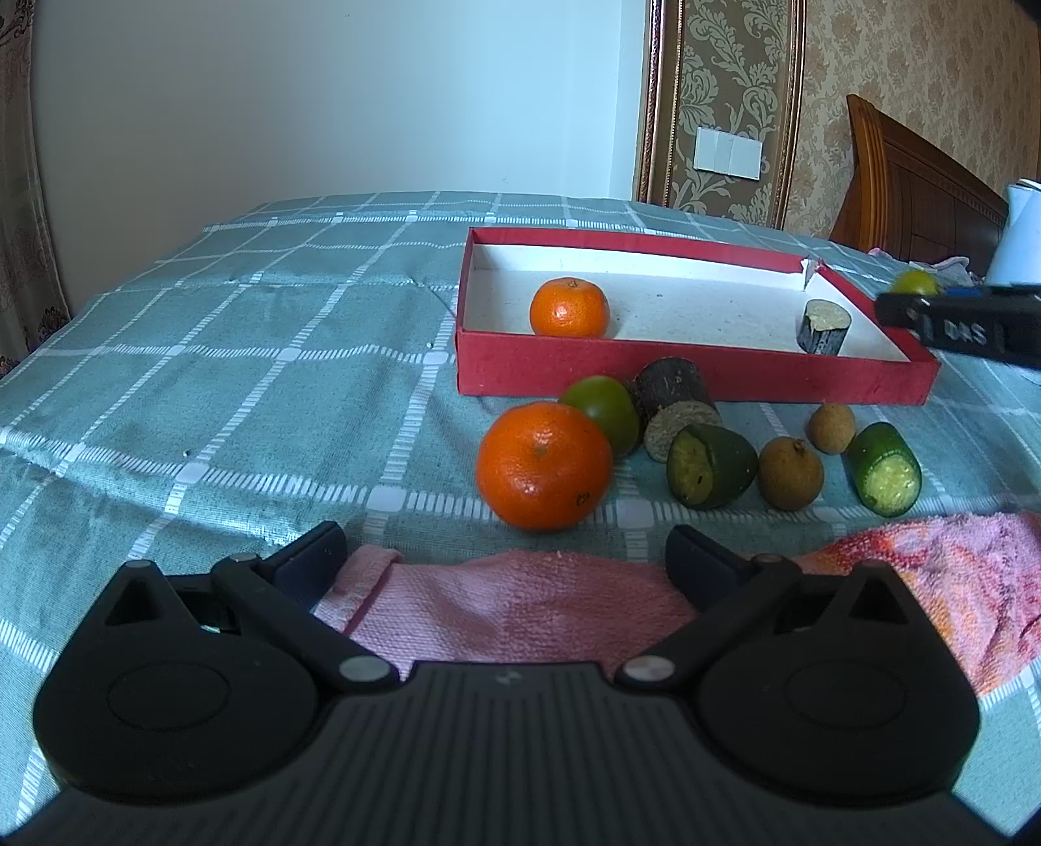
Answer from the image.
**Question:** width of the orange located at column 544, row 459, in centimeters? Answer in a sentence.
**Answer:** In reality, the orange located at column 544, row 459 is 4.3 cm wide.

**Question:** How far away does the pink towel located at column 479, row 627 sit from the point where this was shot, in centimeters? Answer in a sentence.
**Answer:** The pink towel located at column 479, row 627 appears at a camera distance of 11.3 cm.

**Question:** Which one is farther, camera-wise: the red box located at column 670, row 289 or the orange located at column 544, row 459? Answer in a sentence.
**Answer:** Between the orange located at column 544, row 459 and the red box located at column 670, row 289, the one that lies farther from the camera is the red box.

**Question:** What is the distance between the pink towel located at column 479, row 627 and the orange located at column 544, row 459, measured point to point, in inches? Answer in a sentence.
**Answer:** From the pink towel located at column 479, row 627 to the orange located at column 544, row 459 it is 2.1 in.

